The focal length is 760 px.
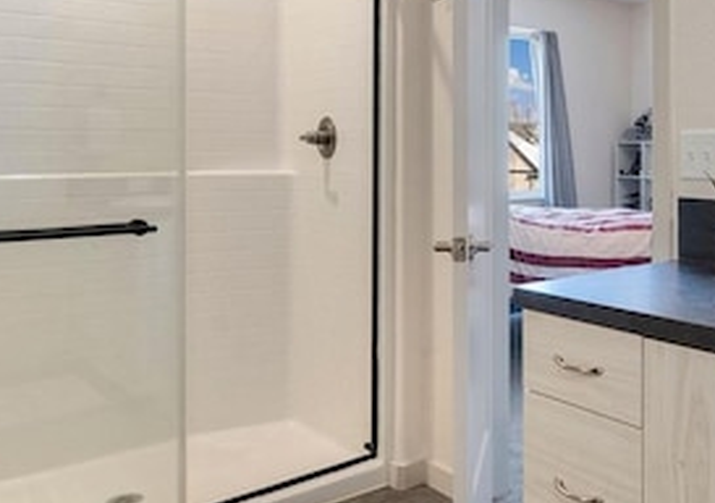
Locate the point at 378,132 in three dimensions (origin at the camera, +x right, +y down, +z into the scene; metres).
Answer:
(0.09, -0.43, 2.76)

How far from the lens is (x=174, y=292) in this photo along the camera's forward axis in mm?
2978

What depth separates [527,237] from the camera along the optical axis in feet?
14.3

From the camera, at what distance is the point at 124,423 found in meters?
2.89

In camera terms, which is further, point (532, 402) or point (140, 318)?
point (140, 318)

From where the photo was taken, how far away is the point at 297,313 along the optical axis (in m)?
3.24

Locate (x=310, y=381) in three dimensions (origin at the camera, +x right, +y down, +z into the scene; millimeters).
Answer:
(-148, 498, 3193)

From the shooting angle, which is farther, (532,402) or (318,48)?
(318,48)

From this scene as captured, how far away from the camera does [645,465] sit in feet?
4.09

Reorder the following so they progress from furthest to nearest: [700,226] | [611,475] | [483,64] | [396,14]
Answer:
[396,14] → [483,64] → [700,226] → [611,475]

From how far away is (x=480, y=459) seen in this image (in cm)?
207

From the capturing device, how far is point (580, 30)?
6181 mm

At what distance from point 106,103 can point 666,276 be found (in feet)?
6.77

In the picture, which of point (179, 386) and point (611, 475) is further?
point (179, 386)

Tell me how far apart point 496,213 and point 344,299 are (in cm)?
86

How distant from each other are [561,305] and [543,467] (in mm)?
327

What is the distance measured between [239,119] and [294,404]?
1164 mm

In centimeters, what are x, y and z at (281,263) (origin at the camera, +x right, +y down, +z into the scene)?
(-27, 3, 327)

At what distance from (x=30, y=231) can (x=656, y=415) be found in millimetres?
2231

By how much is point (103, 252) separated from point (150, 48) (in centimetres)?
73

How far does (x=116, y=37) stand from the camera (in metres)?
2.85

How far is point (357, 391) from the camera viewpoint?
2922 millimetres

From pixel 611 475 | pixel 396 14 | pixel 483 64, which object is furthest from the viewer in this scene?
pixel 396 14
